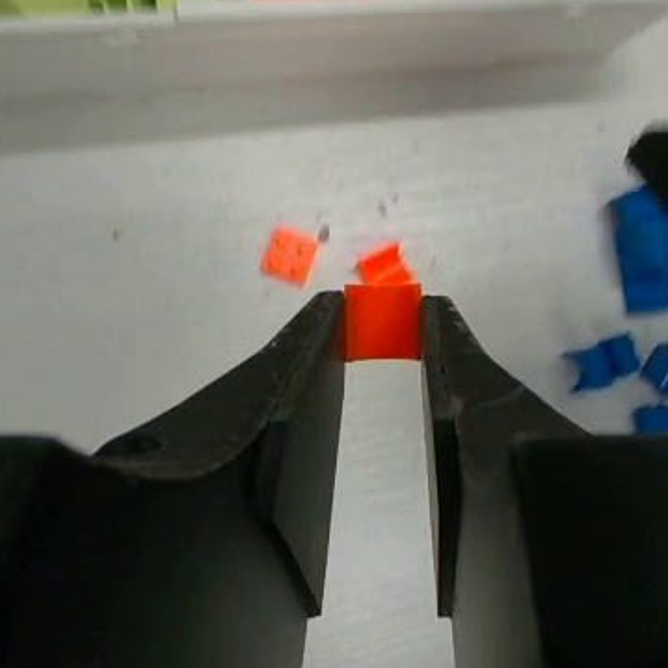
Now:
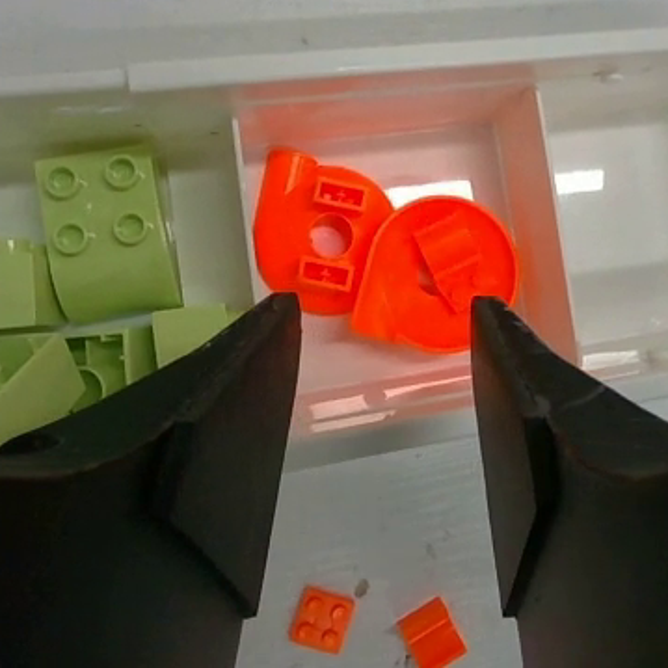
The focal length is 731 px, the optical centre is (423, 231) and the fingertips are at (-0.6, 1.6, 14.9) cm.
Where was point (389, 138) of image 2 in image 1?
out of view
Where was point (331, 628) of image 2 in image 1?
[297, 264]
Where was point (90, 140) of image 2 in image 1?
out of view
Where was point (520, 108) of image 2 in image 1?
out of view
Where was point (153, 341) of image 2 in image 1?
out of view
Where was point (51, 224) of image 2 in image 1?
out of view
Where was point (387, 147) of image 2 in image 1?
out of view
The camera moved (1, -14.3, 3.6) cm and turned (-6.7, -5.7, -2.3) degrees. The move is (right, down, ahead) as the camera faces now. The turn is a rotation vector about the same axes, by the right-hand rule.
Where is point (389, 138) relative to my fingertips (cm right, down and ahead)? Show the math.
In image 1: out of view, so can't triangulate
Depth by eye ≈ 23.5 cm
Right of the camera = (x - centre x) * depth / focal length = (389 - 423) * 23.5 / 731 = -1.1 cm
Down from the camera = (y - centre y) * depth / focal length = (138 - 231) * 23.5 / 731 = -3.0 cm
From the fingertips = (right, down, depth) - fingertips = (-1.1, -3.0, 23.5) - (-0.6, 1.6, 14.9) = (-0.5, -4.6, 8.6) cm
Would the fingertips close on that exact spot? no
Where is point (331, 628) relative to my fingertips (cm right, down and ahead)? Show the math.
In image 1: (297, 264)
Lens distortion: small
Corrected for the turn = (297, 264) rotated by (6.7, 5.7, 2.3) degrees = (371, 175)
Disparity in y = 175 - 628 = -453 px
Pixels from centre = 175 - 231 = -56 px
Depth = (focal length * move down - pixels from centre * move ahead) / disparity = (731 * (-14.3) - (-56) * 3.6) / (-453) = (-10453.3 - (-201.6)) / (-453) = -10251.7 / (-453) = 22.6 cm
Right of the camera = (x - centre x) * depth / focal length = (331 - 423) * 22.6 / 731 = -2.8 cm
Down from the camera = (y - centre y) * depth / focal length = (628 - 231) * 22.6 / 731 = 12.3 cm
From the fingertips = (right, down, depth) - fingertips = (-2.8, 12.3, 22.6) - (-0.6, 1.6, 14.9) = (-2.2, 10.7, 7.7) cm
Would the fingertips close on that exact spot? no
